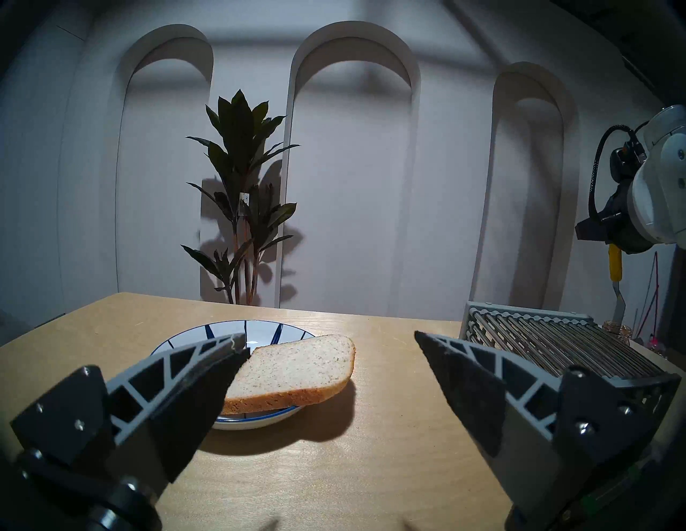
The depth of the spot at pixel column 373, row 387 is 30.7 cm.
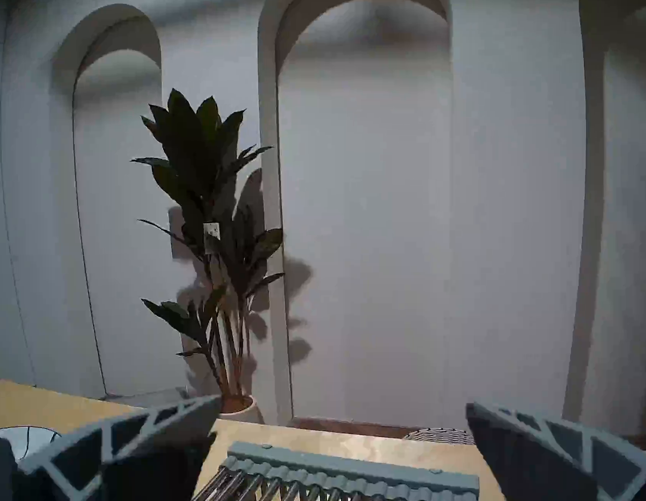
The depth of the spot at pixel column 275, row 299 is 175.7 cm.
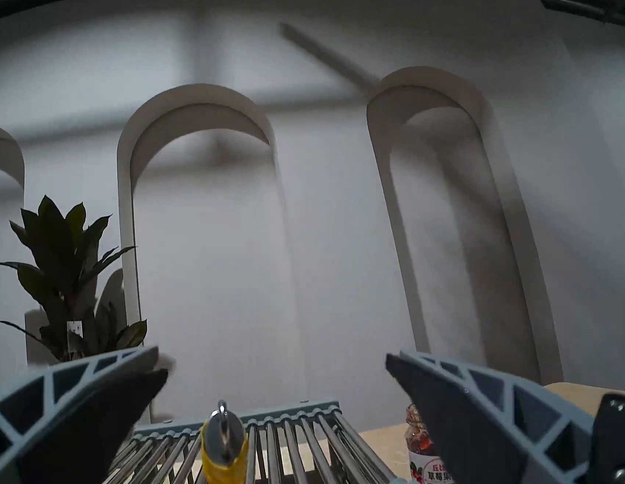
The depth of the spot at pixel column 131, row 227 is 173.4 cm.
